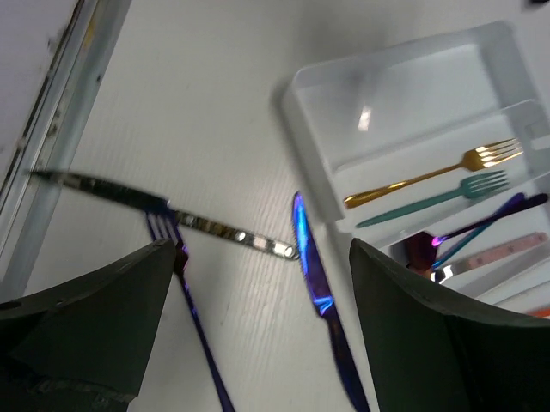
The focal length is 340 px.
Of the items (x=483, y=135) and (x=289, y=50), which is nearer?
(x=289, y=50)

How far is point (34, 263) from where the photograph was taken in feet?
0.854

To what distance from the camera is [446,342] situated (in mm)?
67

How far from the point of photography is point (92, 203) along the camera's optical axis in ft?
0.905

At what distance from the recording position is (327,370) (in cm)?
30.5

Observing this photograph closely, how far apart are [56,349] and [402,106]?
14.52 inches

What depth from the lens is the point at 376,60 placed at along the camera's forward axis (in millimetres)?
343

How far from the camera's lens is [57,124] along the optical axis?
27.7cm

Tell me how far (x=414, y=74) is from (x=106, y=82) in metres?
0.313

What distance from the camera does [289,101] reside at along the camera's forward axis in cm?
31.2

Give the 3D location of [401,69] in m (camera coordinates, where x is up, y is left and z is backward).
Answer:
(0.154, -0.138, -0.364)

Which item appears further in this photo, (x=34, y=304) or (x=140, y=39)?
(x=140, y=39)

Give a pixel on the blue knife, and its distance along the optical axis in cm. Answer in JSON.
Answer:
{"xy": [320, 293], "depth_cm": 31.1}

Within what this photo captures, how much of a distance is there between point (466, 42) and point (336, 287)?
0.317 metres

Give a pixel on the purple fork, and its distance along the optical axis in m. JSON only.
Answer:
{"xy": [185, 284], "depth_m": 0.284}

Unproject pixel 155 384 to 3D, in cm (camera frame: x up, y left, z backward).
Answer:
(-14.1, 9.7, -27.0)

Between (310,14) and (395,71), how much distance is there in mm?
109

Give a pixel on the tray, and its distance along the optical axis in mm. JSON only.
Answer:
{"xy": [387, 103], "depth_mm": 354}

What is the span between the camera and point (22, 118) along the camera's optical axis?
0.868ft

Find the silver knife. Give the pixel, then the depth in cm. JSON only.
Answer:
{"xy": [198, 223], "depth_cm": 29.3}
